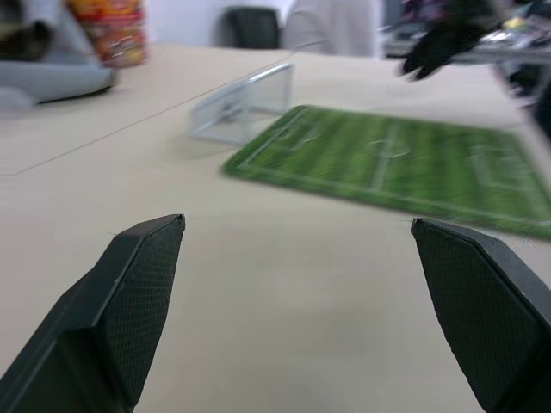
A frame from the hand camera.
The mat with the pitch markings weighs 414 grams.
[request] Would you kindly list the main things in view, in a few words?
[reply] Pitch mat, small goal frame, table, colourful package, gripper fingers
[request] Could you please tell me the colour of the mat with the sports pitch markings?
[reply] Green with white lines
[request] Which is nearer in depth, the mat seen at (387, 158) or pixel (504, 189)? Format: JSON
[reply] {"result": "pixel (504, 189)"}
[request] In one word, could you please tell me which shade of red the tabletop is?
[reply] Cream
[request] Pixel (516, 177) is how far from the camera in mm? Format: JSON
[reply] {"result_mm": 256}
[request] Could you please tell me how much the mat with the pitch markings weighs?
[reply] The mat with the pitch markings weighs 414 grams.
